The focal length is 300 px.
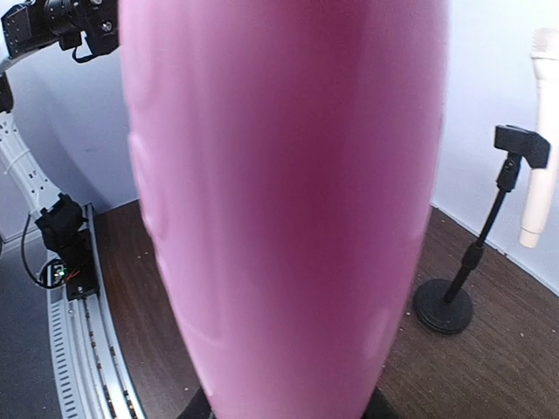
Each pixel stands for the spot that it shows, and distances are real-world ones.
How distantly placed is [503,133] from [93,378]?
0.623m

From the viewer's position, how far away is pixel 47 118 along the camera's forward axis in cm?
50.0

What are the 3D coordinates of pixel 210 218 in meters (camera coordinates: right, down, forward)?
(-0.011, 0.002, 0.044)

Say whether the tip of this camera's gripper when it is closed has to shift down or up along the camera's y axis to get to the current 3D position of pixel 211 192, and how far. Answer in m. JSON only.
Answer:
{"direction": "up", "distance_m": 0.057}

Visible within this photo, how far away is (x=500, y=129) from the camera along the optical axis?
257 millimetres

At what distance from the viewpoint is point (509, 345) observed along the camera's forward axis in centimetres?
35.4

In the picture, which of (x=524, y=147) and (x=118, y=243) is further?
(x=118, y=243)

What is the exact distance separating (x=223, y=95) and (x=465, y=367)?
1.592 feet

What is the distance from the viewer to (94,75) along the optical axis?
52.5 centimetres

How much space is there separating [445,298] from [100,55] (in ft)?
1.734

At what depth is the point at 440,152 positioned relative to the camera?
0.620 meters

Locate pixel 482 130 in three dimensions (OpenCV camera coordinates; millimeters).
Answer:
(415, -161, 511)

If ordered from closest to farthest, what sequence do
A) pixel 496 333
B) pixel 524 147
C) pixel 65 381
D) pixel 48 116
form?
pixel 524 147, pixel 65 381, pixel 496 333, pixel 48 116

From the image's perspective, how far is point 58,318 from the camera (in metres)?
0.396

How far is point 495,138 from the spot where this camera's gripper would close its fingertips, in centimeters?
32.0

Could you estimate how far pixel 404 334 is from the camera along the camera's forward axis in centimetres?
39.9

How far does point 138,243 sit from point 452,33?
794 mm

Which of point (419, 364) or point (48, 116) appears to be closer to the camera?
point (419, 364)

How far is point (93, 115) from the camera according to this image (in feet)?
1.861

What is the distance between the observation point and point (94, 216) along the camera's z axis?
0.645m

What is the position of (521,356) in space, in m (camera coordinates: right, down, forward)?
(0.390, 0.245, 0.333)

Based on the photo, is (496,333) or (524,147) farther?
(496,333)

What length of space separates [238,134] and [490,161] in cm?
65.8

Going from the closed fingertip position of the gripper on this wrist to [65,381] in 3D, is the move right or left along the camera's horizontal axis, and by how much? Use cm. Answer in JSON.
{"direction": "left", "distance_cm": 33.4}

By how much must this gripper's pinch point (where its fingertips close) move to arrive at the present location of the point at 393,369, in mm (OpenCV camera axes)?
(152, 174, 263)

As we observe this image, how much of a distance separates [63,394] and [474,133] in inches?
34.86

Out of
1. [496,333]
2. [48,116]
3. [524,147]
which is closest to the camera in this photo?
[524,147]
